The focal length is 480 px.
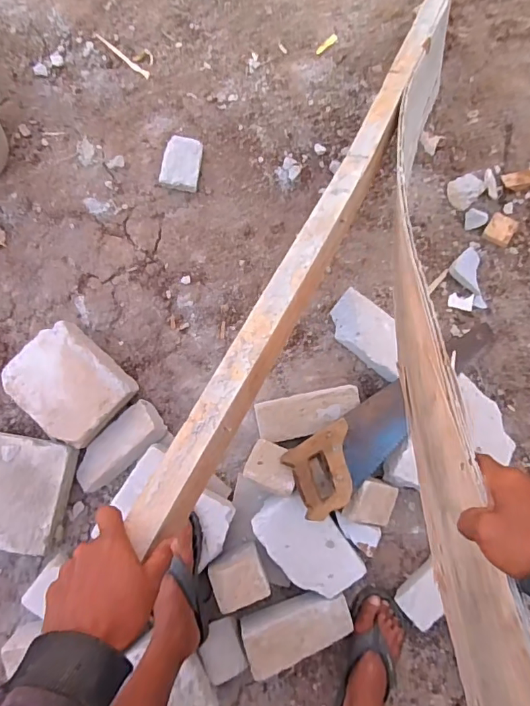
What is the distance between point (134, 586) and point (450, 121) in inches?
44.15

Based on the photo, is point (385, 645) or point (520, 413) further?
point (520, 413)

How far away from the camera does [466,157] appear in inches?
42.60

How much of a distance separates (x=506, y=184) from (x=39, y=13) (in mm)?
1066

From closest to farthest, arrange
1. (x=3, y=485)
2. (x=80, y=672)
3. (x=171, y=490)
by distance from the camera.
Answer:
(x=80, y=672), (x=171, y=490), (x=3, y=485)

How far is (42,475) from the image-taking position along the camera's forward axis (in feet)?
2.905

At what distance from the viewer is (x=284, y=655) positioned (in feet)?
2.783

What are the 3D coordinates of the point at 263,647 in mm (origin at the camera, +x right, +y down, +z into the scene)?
(-3, 509, 837)

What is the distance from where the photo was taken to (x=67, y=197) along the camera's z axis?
0.989 m

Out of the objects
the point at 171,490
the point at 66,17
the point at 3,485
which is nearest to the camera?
the point at 171,490

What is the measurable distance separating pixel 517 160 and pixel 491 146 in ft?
0.212

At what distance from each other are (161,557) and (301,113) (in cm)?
97.2

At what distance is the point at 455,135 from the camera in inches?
42.78

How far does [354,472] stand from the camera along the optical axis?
0.886 meters

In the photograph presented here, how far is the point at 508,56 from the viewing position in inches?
43.06

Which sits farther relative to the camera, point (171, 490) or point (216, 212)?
point (216, 212)

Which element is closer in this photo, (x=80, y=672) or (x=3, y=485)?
(x=80, y=672)

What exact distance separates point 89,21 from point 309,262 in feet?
2.821

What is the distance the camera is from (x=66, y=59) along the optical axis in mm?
1037

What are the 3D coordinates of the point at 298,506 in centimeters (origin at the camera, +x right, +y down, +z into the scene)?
(6.1, 27.9, 88.1)

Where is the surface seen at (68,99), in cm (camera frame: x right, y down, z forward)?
(-41.6, -53.7, 102.9)

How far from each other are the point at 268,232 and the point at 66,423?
556 mm

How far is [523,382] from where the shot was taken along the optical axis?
1.035m
